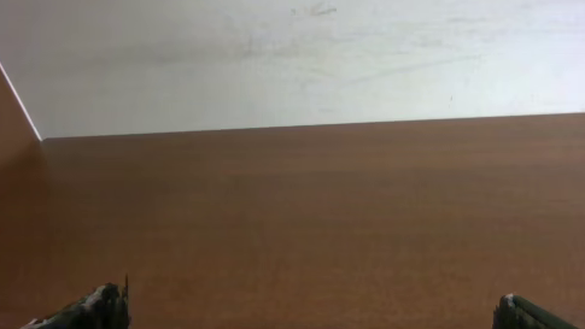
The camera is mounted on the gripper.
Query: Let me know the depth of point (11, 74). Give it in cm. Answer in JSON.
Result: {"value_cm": 66.9}
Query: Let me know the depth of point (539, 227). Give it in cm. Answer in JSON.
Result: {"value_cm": 35.9}
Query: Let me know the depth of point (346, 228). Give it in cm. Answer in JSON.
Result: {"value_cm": 39.8}
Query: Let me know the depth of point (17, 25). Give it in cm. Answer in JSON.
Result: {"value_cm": 62.7}
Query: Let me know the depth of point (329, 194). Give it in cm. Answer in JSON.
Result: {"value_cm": 45.7}
